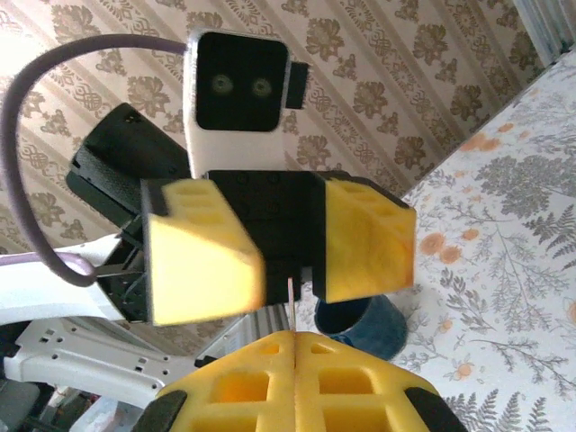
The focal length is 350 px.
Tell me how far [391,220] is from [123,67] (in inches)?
23.11

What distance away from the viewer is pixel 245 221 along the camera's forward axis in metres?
0.170

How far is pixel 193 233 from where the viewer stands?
98mm

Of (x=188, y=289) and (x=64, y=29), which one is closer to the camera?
(x=188, y=289)

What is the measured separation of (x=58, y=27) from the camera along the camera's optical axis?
20.81 inches

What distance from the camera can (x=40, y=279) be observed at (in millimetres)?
297

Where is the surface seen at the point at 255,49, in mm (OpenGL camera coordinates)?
(-16, 74, -154)

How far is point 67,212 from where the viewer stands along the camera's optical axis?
25.15 inches

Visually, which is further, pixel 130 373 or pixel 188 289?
pixel 130 373

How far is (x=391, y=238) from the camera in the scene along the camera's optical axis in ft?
0.393

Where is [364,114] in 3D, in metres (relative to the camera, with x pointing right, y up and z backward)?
(0.139, 0.189, -0.658)

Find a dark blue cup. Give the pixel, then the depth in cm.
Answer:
[355, 327], 39.3 cm

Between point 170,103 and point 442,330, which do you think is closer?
point 442,330

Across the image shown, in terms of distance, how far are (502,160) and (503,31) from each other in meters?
0.289

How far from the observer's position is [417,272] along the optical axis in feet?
1.643

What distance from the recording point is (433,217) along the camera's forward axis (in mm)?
552

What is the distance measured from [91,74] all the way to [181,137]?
168 millimetres

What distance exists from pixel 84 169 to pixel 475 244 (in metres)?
0.450
